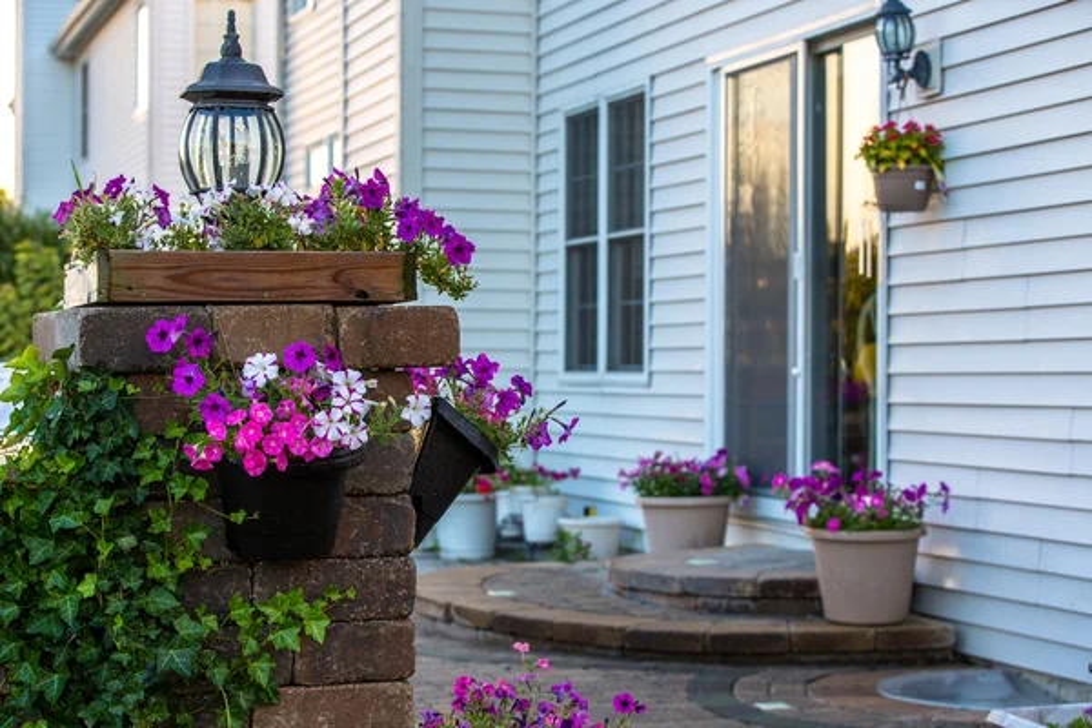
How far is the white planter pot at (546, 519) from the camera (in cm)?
1085.2
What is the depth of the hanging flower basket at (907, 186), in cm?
712.5
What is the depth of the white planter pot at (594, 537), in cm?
1014.1
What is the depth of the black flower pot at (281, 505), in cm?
333.0
